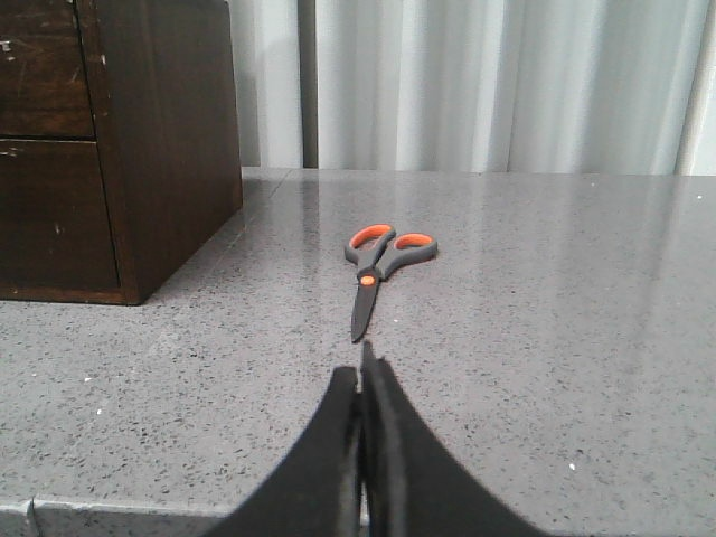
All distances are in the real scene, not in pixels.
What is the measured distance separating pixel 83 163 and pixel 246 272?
144 millimetres

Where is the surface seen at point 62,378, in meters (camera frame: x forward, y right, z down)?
(0.301, -0.158, 0.067)

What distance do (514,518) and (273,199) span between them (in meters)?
0.590

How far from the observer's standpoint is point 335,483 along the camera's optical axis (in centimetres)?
7.2

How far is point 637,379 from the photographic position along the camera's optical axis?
0.999 feet

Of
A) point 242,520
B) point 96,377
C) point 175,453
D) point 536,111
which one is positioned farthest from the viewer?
point 536,111

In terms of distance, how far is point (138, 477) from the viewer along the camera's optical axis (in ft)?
0.770

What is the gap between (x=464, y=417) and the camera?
0.272 m

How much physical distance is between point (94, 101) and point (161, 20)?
9.9 cm

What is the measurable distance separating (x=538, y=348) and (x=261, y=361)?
0.544 feet

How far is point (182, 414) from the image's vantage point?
27.3 centimetres

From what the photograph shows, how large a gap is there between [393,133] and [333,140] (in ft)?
0.273

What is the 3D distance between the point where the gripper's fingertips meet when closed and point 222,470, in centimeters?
14.8

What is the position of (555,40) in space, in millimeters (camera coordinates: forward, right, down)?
(725, 262, -280)

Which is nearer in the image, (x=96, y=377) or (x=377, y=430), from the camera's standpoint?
(x=377, y=430)

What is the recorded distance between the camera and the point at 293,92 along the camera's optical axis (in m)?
0.747

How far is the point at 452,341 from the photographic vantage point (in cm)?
34.0

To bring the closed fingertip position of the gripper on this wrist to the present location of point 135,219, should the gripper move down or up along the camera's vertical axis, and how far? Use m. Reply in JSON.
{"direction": "up", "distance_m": 0.056}

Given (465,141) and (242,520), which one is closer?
(242,520)

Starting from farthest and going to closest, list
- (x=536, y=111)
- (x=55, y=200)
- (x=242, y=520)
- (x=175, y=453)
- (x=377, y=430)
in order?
(x=536, y=111)
(x=55, y=200)
(x=175, y=453)
(x=377, y=430)
(x=242, y=520)

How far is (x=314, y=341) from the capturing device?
1.112ft

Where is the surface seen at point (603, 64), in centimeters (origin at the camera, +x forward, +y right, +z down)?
(73.2, 32.8, -25.2)

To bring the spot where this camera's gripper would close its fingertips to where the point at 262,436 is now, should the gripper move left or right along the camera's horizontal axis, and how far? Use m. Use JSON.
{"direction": "left", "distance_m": 0.046}

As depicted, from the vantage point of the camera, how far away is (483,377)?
0.998ft

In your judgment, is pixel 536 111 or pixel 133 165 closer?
pixel 133 165

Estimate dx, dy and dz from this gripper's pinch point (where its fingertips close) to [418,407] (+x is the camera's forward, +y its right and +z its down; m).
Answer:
(0.163, 0.030, 0.045)

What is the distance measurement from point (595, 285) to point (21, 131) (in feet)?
1.331
